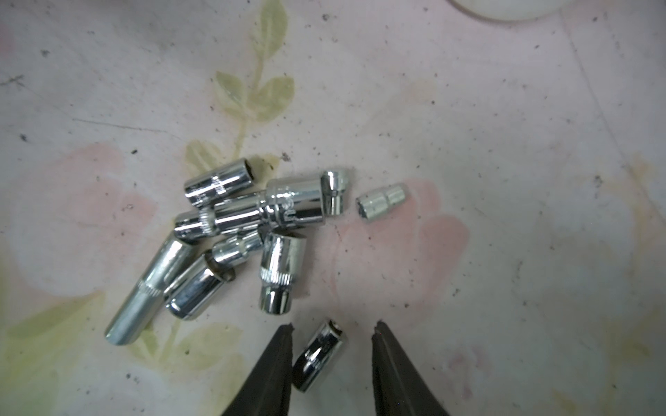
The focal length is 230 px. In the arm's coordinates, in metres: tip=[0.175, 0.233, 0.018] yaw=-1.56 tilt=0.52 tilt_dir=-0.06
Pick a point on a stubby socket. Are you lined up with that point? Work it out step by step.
Stubby socket: at (283, 253)
Spot straight below the gripper: (330, 335)
Gap right in the picture ~ -0.019 m
Gap up in the picture ~ 0.033 m
Picture right, in the arm's axes = (cos(yaw), sin(yaw)) = (cos(-1.56), sin(-1.56)) = (0.011, -1.000)
Picture up, in the arm's axes = (-sin(yaw), cos(yaw)) = (1.000, 0.011)
Move = gap right * picture right + gap up * picture up = -0.019 * (0.011, -1.000) + 0.033 * (1.000, 0.011) = (0.033, 0.019) m
Goal = tip + move = (0.175, 0.233) + (0.033, 0.019) = (0.208, 0.252) m
Length of the move = sqrt(0.033**2 + 0.019**2) = 0.038 m
Lined up (within 0.02 m)? 0.038 >= 0.02, so no
